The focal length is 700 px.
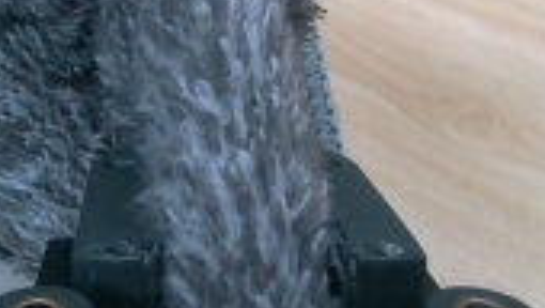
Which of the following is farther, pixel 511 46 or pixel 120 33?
pixel 511 46

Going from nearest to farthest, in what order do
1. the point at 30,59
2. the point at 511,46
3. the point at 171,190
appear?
the point at 171,190 < the point at 30,59 < the point at 511,46

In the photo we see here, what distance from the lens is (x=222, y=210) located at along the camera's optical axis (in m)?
0.08

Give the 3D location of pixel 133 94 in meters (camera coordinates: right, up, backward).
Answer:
(-0.018, 0.008, -0.090)

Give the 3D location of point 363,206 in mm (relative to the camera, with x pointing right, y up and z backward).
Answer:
(11, -7, -89)

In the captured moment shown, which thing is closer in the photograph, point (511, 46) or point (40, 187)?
point (40, 187)

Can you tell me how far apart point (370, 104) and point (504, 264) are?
82 mm

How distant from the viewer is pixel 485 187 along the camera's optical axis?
0.27 metres

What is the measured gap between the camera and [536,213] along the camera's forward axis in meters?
0.27

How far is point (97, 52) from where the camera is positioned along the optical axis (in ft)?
0.33

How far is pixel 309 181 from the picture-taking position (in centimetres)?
8.4

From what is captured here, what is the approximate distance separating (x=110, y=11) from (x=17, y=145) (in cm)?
3.1

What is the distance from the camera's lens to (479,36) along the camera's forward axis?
1.026 ft

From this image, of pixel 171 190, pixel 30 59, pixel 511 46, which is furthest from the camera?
pixel 511 46

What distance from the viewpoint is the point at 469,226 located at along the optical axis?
0.26 metres

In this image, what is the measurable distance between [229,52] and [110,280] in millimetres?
31

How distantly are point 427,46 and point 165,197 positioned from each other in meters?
0.25

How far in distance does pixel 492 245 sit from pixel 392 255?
0.19 m

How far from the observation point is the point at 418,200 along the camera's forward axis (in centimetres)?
27.1

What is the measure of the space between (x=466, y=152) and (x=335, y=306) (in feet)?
0.70

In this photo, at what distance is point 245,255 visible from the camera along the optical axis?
0.255 ft

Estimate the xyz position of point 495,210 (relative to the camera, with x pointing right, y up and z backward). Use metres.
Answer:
(0.079, -0.020, -0.267)
